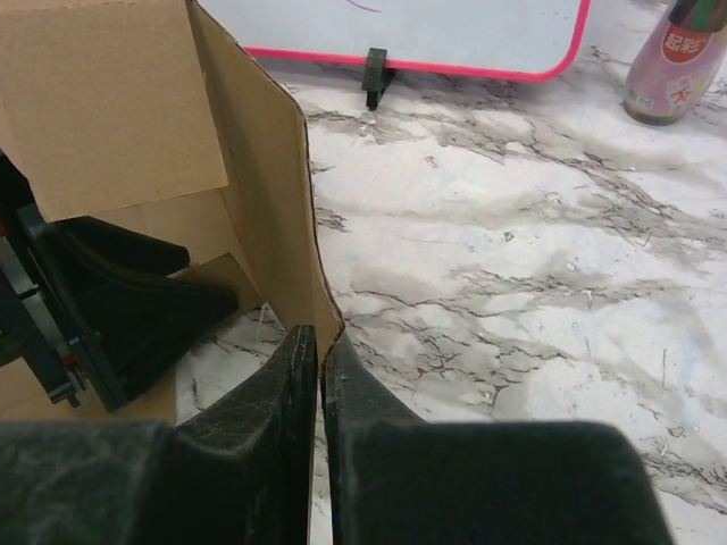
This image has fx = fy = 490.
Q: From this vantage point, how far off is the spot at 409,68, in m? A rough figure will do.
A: About 0.36 m.
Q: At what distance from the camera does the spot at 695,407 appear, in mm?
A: Its depth is about 256 mm.
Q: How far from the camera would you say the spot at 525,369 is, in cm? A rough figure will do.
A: 27 cm, roughly.
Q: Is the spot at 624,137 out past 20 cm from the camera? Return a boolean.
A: True
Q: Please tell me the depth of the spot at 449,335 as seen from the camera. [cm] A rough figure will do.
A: Maybe 28 cm.
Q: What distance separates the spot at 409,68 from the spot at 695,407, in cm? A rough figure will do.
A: Roughly 28 cm.
